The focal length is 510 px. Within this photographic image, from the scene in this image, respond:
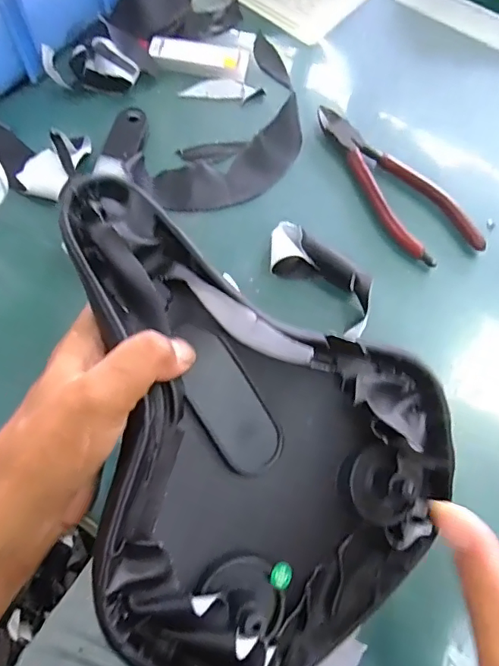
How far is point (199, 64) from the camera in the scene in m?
0.419

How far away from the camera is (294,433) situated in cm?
25.0

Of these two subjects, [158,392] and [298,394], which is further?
[298,394]

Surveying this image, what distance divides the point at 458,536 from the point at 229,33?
0.438 metres

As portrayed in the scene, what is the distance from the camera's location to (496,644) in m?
0.172

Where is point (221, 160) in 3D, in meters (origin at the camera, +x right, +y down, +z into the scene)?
(-0.021, -0.133, 0.392)

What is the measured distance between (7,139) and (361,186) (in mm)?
271

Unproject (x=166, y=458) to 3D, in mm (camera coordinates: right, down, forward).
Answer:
(-36, 55, 222)

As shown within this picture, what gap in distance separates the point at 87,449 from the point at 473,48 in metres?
0.468

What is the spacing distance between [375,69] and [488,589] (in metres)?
0.403

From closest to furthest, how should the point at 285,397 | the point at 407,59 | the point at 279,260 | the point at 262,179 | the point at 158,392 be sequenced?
the point at 158,392, the point at 285,397, the point at 279,260, the point at 262,179, the point at 407,59

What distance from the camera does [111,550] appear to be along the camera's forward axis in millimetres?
198

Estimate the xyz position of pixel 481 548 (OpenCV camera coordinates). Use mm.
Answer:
(83, 77, 182)

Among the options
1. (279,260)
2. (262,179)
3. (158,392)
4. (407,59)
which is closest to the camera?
(158,392)

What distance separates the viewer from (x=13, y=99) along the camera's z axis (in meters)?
0.411

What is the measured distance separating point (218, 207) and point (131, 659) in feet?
0.927

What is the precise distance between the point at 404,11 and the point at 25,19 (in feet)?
1.069

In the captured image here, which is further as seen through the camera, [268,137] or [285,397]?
[268,137]

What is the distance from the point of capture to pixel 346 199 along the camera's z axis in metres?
0.381

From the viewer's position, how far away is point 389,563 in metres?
0.263

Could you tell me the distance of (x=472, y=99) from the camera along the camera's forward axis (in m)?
0.420

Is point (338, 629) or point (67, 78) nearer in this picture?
point (338, 629)

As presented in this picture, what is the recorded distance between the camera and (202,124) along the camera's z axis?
0.407 metres
